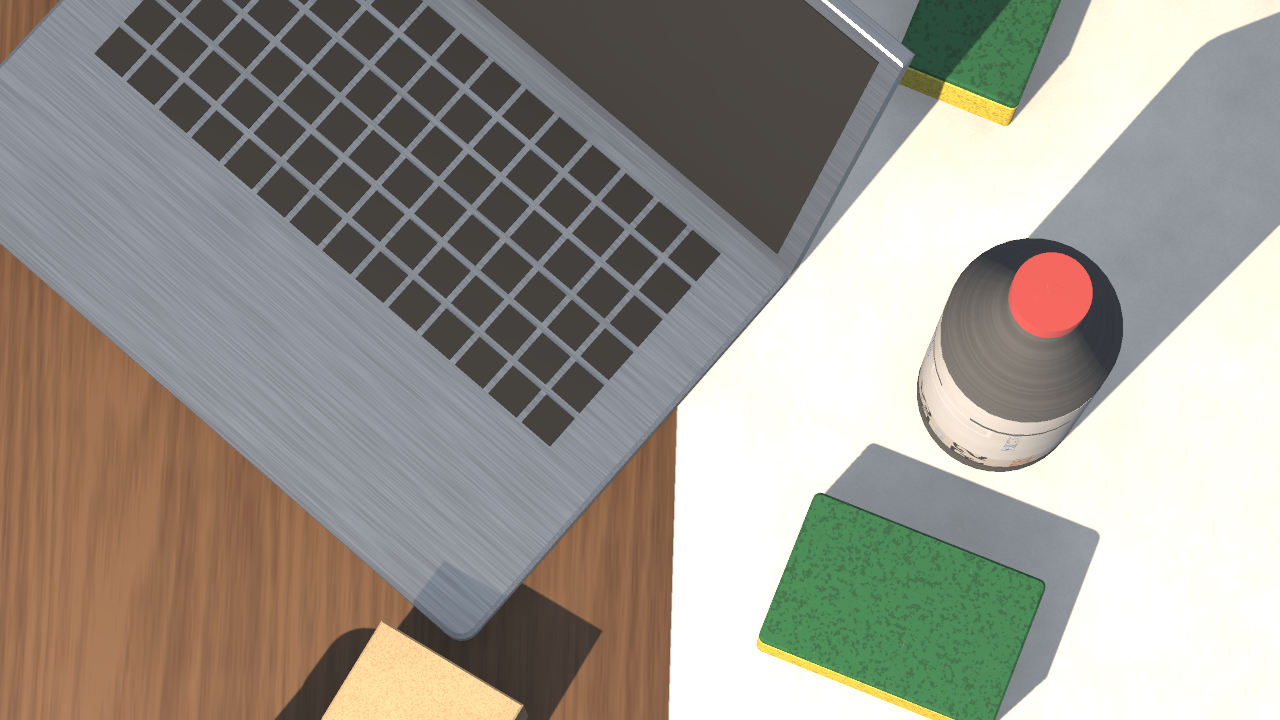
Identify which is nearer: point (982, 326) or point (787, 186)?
point (982, 326)

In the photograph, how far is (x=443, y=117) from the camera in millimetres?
1551

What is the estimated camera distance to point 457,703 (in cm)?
146.0

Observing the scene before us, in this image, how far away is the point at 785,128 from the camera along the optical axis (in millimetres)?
1453

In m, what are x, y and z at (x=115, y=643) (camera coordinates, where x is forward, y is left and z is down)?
(1.523, 0.223, 0.120)

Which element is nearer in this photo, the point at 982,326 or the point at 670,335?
the point at 982,326

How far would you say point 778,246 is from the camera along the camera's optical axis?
1.526 metres

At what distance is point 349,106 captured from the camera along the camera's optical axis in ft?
5.095

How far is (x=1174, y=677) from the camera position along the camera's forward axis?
1.520m

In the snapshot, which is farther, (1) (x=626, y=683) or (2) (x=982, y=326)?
(1) (x=626, y=683)

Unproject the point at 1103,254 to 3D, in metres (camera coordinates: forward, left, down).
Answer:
(1.553, -0.201, -0.046)

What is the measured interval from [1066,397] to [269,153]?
37.9cm

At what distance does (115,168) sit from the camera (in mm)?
1548

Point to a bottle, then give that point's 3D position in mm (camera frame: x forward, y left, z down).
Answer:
(1018, 354), at (1362, -144, -2)

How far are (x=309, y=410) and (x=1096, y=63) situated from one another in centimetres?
37.4

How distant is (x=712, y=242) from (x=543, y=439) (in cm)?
11.2

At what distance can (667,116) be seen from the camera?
151.1 centimetres

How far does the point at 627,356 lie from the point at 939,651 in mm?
184
